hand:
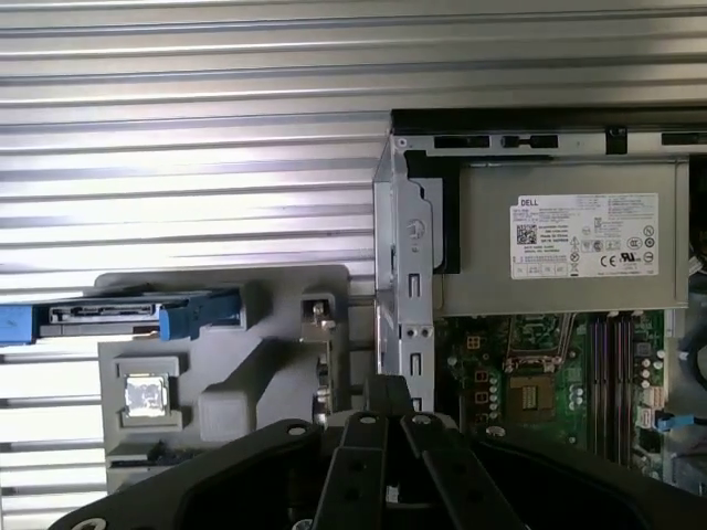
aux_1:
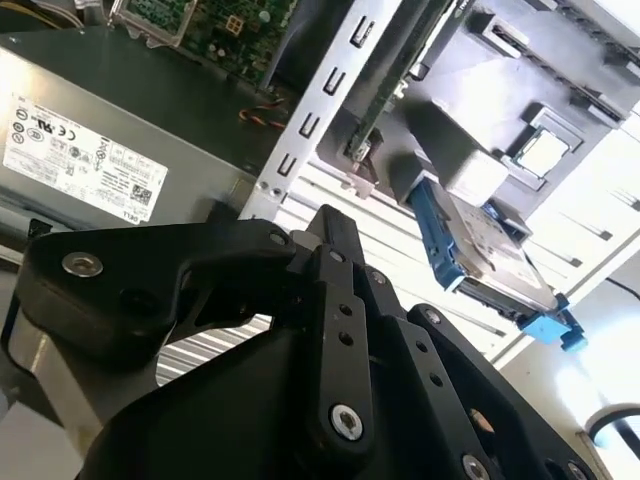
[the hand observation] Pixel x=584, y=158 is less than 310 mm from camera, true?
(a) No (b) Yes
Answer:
b
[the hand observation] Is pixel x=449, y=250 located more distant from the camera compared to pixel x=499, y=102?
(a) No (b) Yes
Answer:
a
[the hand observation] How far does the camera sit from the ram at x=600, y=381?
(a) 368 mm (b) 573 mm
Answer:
a
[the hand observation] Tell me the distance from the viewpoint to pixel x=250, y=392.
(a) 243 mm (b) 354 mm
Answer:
a
